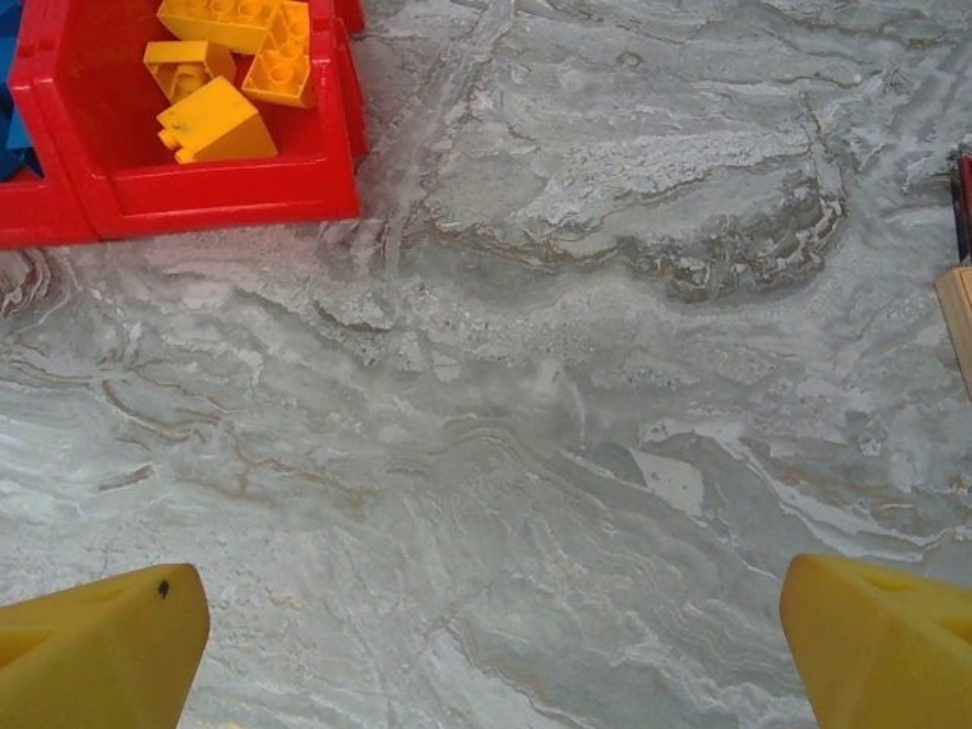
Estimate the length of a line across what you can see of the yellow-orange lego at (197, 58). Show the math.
Actual span ≈ 3.8 cm
Opposite edges: (154, 76), (225, 48)
Apparent span = √((225 − 154)² + (76 − 48)²) = 76 px
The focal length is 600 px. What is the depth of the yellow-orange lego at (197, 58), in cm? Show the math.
Distance = focal length × actual span ÷ apparent span = 600 × 3.8 ÷ 76 = 30.0 cm
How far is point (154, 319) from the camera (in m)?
0.29
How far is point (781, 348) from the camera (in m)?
0.27
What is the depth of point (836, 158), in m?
0.30
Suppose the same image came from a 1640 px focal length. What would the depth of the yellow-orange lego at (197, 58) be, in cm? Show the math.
Distance = focal length × actual span ÷ apparent span = 1640 × 3.8 ÷ 76 = 82.0 cm
